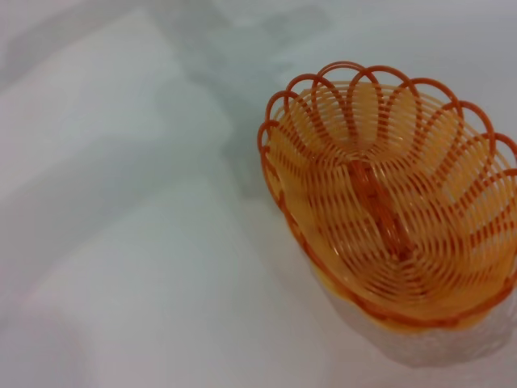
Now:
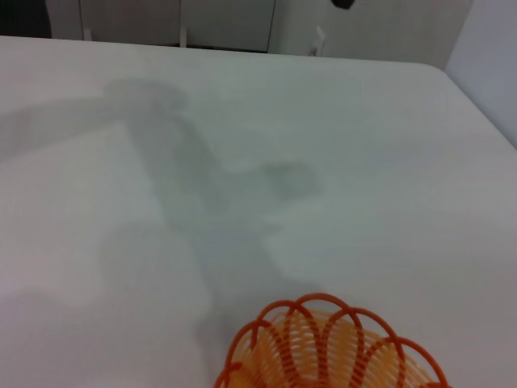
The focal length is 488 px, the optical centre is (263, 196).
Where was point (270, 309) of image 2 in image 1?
[295, 82]
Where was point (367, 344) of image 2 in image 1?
[386, 97]
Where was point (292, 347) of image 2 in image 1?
[321, 116]
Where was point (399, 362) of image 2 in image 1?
[415, 100]
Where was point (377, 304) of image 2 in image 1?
hidden
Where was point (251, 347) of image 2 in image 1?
[285, 112]
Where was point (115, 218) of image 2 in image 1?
[154, 76]
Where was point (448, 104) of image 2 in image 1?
out of view
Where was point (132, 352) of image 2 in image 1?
[194, 161]
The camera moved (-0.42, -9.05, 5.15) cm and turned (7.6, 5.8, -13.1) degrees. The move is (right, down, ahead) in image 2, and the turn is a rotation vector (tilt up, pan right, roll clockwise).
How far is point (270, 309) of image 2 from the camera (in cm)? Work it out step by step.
In image 1: (295, 82)
Lens distortion: small
Corrected for the turn = (295, 82) rotated by (-7.6, -5.8, 13.1) degrees = (263, 153)
Shift in y = 153 - 309 = -156 px
Pixels from centre = 153 - 196 = -43 px
Depth = (focal length * move down - pixels from centre * move ahead) / shift = (488 * (-9.05) - (-43) * 5.15) / (-156) = (-4416.4 - (-221.45)) / (-156) = -4194.95 / (-156) = 26.9 cm
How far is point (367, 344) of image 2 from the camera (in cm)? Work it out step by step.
In image 1: (386, 97)
Lens distortion: small
Corrected for the turn = (386, 97) rotated by (-7.6, -5.8, 13.1) degrees = (345, 188)
Shift in y = 188 - 344 = -156 px
Pixels from centre = 188 - 196 = -8 px
Depth = (focal length * move down - pixels from centre * move ahead) / shift = (488 * (-9.05) - (-8) * 5.15) / (-156) = (-4416.4 - (-41.2)) / (-156) = -4375.2 / (-156) = 28.0 cm
